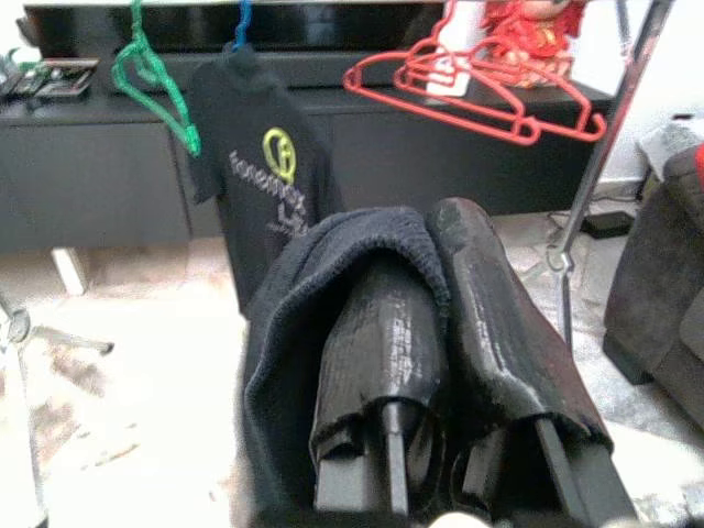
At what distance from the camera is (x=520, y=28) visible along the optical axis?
121.7cm

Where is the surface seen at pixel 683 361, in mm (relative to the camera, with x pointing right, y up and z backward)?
(695, -225, -928)

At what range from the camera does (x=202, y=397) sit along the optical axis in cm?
103.5

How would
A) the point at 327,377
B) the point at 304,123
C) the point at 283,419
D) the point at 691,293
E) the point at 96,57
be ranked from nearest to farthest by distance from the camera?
the point at 327,377 < the point at 283,419 < the point at 304,123 < the point at 691,293 < the point at 96,57

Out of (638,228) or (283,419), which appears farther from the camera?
(638,228)

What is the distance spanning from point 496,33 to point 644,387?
39.46 inches

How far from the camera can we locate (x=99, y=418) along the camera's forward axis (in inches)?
38.87

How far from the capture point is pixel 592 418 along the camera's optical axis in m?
0.068

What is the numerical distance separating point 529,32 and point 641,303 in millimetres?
773

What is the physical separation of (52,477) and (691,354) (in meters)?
1.313

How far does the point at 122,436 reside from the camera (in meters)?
0.956

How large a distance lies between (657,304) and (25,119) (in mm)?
1420

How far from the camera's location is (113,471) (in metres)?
0.897

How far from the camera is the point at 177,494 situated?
34.03 inches

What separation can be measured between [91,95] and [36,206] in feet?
0.971

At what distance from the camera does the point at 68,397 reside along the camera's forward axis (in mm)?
1028

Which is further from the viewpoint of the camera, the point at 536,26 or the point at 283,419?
the point at 536,26

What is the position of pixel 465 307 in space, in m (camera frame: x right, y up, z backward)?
(0.015, -0.007, -0.060)

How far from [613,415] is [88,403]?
1.207m

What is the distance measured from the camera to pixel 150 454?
92.5cm

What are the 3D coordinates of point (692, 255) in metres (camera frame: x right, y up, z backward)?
(0.686, -0.004, -0.894)

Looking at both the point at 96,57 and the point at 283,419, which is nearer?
the point at 283,419

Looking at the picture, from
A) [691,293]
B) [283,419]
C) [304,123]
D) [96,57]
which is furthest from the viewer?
[96,57]
